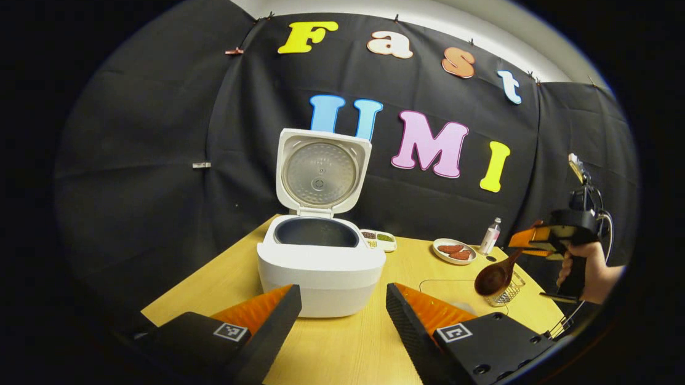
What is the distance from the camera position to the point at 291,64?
2.429 ft

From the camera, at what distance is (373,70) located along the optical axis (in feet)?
2.390

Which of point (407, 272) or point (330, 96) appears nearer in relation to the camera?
point (407, 272)

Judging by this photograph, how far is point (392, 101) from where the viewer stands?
749 mm

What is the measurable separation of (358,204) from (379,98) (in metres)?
0.532

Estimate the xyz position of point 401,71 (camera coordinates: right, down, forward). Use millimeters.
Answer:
(273, -638, 720)

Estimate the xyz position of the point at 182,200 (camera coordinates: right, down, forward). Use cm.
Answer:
(-70.6, 3.6, 65.7)

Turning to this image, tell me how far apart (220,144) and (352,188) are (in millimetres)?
698

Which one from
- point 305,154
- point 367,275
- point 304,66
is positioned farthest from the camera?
point 304,66

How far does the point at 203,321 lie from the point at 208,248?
1014mm

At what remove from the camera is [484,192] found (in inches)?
30.71

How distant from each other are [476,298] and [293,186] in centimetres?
63.6

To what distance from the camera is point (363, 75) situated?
2.415 ft

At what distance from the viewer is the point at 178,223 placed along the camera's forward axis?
63.4cm

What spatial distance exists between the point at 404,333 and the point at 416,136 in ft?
2.678

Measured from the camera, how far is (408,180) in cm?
79.8

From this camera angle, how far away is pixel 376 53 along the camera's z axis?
71.1 cm

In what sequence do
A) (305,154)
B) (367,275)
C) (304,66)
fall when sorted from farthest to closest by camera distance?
(304,66)
(305,154)
(367,275)

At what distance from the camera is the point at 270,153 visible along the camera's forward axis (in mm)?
812

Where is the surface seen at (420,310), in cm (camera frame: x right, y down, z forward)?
(4.9, 8.3, 9.5)

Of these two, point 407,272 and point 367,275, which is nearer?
point 367,275

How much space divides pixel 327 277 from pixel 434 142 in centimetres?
75.1

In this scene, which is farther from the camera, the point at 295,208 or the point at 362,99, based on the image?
the point at 362,99
